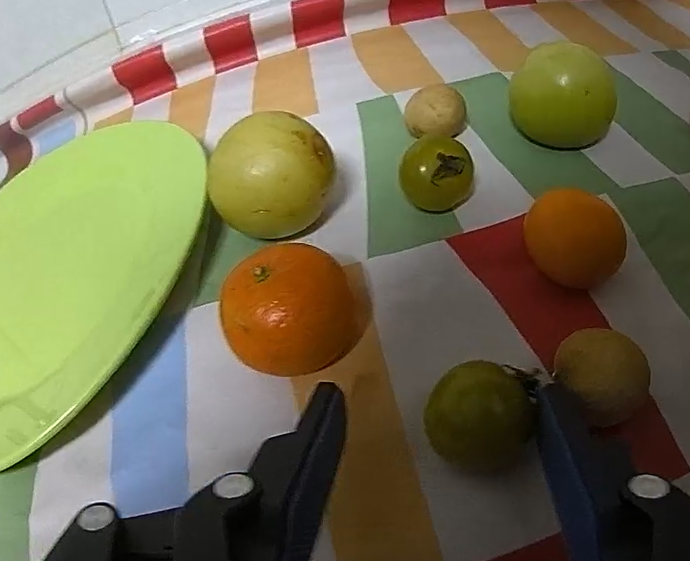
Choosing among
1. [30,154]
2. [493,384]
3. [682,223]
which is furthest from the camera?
[30,154]

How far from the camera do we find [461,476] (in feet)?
0.399

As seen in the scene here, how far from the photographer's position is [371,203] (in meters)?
0.200

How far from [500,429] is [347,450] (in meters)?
0.047

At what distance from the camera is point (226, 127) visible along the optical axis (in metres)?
0.275

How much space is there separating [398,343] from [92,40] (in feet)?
1.120

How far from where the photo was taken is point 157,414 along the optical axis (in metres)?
0.156

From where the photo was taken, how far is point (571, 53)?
0.577 ft

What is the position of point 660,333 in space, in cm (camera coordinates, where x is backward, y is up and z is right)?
(-13.1, -1.8, 9.9)

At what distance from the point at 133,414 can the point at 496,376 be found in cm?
12.4

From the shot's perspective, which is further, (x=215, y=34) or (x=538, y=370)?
(x=215, y=34)

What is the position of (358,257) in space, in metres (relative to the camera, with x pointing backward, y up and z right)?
(-0.182, 0.009, 0.005)

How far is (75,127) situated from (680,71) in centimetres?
44.2

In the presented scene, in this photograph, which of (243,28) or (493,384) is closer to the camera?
(493,384)

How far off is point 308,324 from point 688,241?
0.142 metres

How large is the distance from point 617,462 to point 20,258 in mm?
293

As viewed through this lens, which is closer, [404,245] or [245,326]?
[245,326]

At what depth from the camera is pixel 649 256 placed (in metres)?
0.150

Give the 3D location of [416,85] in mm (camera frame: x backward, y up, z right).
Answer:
(-259, 110, 37)

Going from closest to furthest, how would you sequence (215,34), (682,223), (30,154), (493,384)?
(493,384)
(682,223)
(215,34)
(30,154)

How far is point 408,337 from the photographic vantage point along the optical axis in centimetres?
15.4

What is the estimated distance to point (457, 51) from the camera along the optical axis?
0.281 meters

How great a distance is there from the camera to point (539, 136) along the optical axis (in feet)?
0.639
